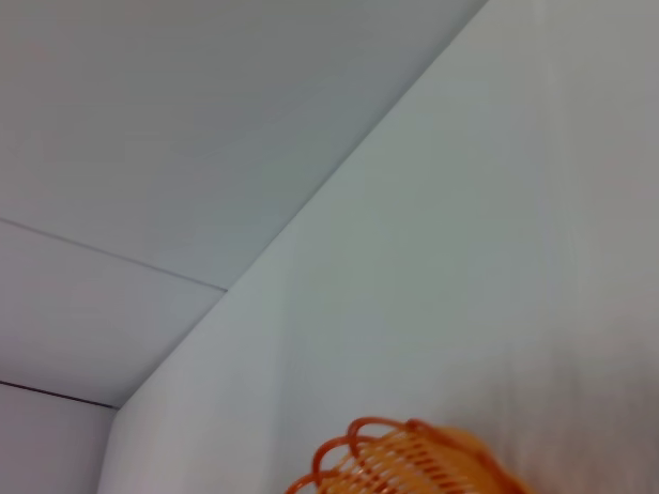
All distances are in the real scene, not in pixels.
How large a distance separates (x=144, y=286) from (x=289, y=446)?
288mm

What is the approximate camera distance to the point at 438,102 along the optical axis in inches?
15.01

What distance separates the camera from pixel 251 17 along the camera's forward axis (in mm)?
382

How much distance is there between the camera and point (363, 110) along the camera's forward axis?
1.431ft

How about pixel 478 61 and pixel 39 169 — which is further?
pixel 39 169

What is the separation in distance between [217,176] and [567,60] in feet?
0.934

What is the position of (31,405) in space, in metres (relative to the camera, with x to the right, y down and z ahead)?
(-0.417, 0.223, 0.919)

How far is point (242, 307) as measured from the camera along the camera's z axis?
58.7 cm

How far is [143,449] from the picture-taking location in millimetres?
736

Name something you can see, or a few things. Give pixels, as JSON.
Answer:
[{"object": "basket", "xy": [416, 468]}]

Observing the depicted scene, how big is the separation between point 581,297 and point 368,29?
219 millimetres

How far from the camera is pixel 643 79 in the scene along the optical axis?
24.7cm

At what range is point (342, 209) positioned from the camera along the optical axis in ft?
1.490

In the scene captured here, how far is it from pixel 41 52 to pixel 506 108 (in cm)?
28.7

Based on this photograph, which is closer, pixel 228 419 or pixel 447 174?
pixel 447 174

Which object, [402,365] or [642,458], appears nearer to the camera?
[642,458]

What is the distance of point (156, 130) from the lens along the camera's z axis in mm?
462

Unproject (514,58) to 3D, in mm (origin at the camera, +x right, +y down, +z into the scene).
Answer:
(92, -95, 326)
